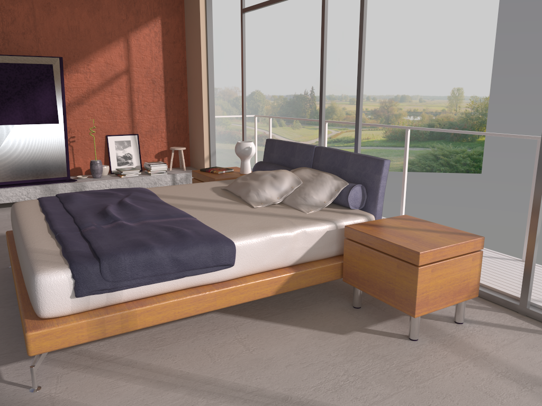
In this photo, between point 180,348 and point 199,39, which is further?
point 199,39

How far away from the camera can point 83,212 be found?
3230mm

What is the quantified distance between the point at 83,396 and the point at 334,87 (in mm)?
21941

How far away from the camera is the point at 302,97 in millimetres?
23106

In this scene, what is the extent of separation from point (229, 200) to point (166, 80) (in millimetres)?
3961

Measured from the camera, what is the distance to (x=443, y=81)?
866 inches

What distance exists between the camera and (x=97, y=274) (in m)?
2.35

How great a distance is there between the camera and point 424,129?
4.51m

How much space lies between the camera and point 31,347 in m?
2.21

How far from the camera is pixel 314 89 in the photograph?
22.9m

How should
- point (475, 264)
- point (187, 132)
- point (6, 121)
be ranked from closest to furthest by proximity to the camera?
point (475, 264)
point (6, 121)
point (187, 132)

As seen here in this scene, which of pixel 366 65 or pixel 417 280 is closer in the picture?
pixel 417 280

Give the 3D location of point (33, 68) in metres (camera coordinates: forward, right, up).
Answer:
(5.76, -2.92, 1.65)

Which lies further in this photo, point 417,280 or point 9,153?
point 9,153

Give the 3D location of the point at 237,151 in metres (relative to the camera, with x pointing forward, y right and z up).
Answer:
(4.92, -0.35, 0.54)

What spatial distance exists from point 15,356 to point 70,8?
513 cm

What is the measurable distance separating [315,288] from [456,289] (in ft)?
3.40

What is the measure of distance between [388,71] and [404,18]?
2.42 metres

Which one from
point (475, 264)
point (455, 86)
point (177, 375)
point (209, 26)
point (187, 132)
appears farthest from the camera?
point (455, 86)

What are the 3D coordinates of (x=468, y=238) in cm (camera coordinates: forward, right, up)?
(279, 117, -21)

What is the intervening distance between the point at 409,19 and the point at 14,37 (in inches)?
768

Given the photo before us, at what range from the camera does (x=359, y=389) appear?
89.6 inches

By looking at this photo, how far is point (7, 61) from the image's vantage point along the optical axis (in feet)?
18.4
